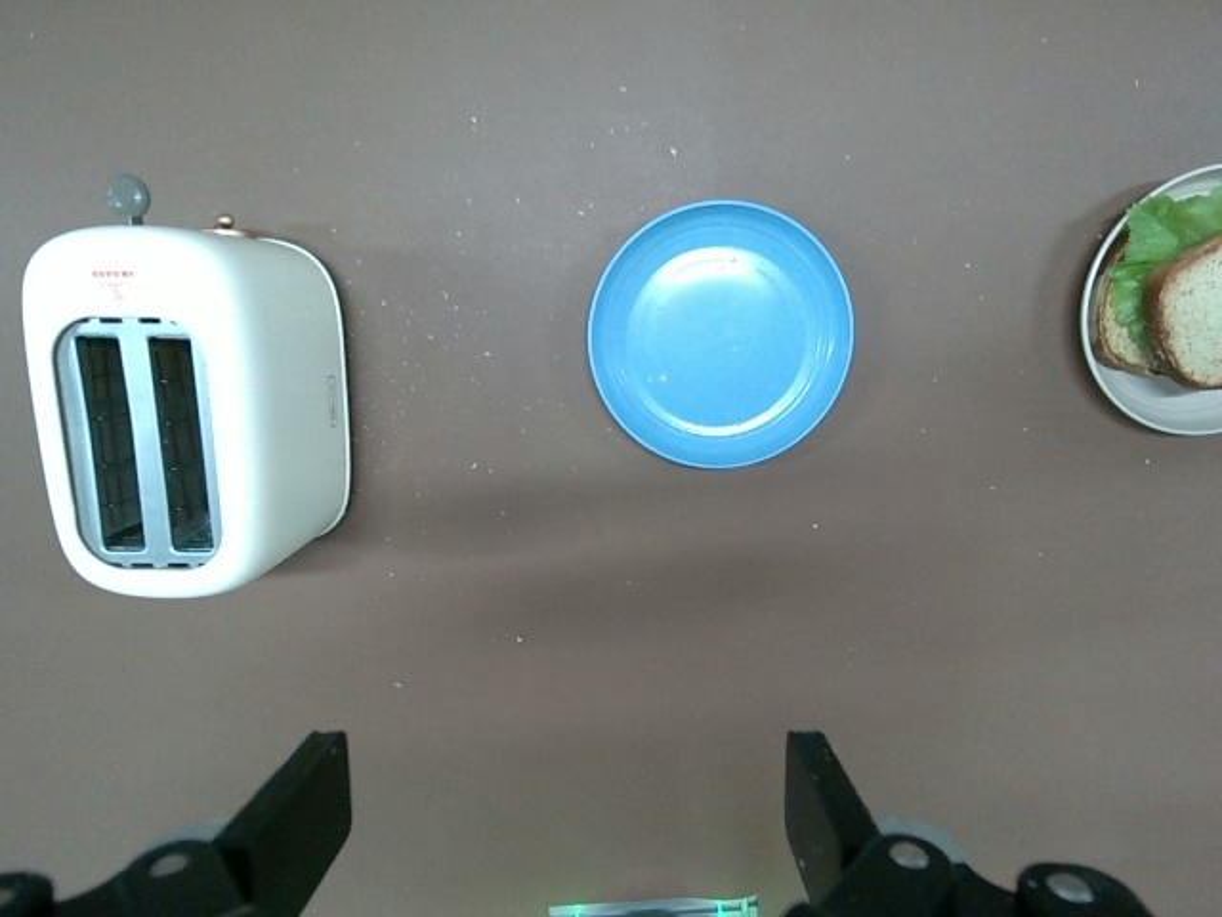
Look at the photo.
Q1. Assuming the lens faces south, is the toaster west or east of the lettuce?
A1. East

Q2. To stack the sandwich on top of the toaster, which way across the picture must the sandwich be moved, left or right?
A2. Left

